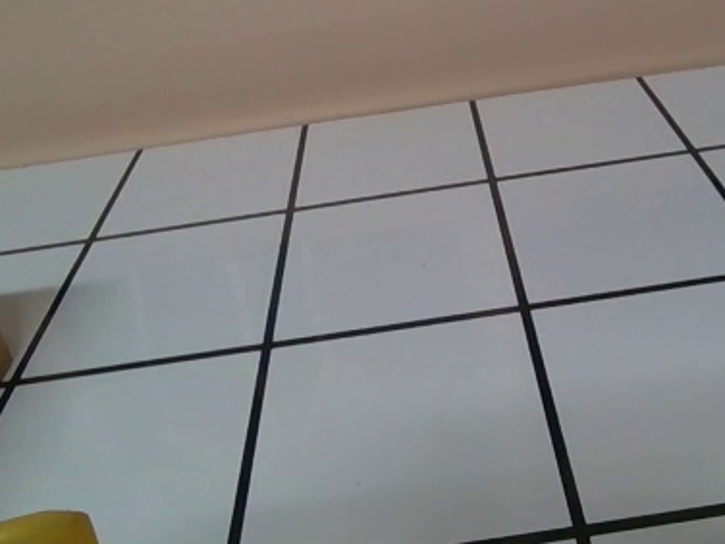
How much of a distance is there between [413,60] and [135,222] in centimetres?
19.5

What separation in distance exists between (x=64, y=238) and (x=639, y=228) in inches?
10.97

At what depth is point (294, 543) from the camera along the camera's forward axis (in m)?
0.225

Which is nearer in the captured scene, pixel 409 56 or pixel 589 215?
pixel 589 215

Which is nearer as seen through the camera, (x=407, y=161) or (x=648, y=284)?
(x=648, y=284)

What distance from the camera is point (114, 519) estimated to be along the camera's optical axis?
0.246 meters

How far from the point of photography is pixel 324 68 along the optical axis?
0.479 m

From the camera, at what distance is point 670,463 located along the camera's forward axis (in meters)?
0.218

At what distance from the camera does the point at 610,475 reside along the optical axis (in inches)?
8.60

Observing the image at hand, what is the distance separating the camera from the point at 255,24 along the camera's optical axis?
465 millimetres

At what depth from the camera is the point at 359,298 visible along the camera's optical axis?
31.3cm

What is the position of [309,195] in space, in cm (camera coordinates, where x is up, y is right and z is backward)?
(3.8, -2.6, -39.0)

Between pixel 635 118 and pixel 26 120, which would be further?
pixel 26 120

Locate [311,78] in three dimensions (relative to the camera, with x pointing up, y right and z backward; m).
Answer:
(0.121, -0.031, -0.482)

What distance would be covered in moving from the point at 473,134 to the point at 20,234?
0.241 m

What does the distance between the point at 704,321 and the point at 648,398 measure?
0.147 feet

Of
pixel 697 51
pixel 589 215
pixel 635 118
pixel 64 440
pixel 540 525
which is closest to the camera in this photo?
pixel 540 525

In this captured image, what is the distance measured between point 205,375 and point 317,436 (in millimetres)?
59

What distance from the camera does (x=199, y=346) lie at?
12.15 inches

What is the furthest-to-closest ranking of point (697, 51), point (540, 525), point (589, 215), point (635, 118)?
point (697, 51), point (635, 118), point (589, 215), point (540, 525)

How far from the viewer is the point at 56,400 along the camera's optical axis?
0.298 meters

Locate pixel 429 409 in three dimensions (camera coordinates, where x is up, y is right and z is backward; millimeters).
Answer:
(-46, 23, -256)

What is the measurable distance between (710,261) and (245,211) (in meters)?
0.221
